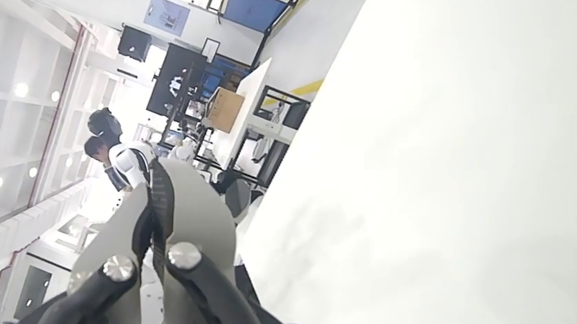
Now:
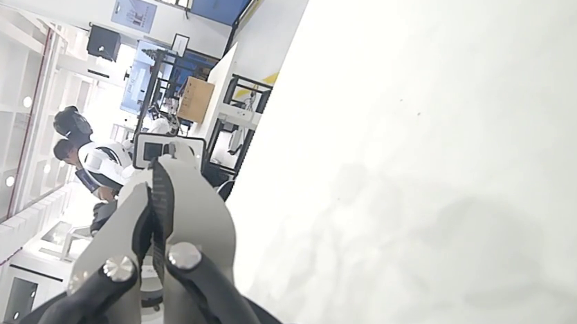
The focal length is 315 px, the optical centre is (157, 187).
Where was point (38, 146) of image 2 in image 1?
[62, 139]
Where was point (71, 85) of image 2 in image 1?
[98, 82]
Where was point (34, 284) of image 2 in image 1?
[48, 274]
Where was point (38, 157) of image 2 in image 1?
[61, 151]
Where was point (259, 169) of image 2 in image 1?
[293, 190]
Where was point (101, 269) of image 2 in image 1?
on the gripper
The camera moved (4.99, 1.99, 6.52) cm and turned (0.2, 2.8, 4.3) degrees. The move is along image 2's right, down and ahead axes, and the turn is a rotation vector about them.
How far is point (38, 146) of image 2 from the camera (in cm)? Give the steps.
Match in image 1: (62, 139)
Lens distortion: small
With the camera's turn undone = (62, 139) rotated by (-0.2, -2.8, -4.3) degrees = (42, 147)
Parallax in x = 42 - 38 = 4 px, too small to triangulate
Depth ≈ 572.2 cm
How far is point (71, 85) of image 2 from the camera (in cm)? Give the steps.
Match in image 1: (98, 82)
Lens distortion: small
With the camera's turn undone = (98, 82) rotated by (-0.2, -2.8, -4.3) degrees = (74, 87)
Parallax in x = 74 - 71 = 3 px, too small to triangulate
Depth ≈ 558.2 cm
